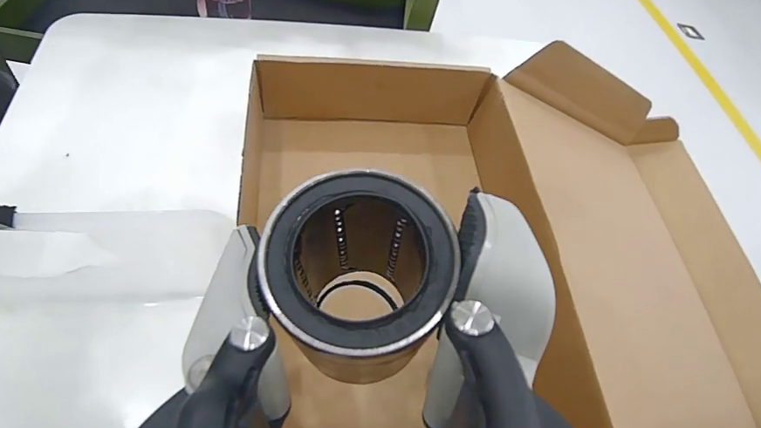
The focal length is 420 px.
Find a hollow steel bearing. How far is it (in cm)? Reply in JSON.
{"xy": [358, 334], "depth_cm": 10.1}
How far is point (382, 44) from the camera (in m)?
0.481
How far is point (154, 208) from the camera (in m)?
0.342
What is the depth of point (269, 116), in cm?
39.4
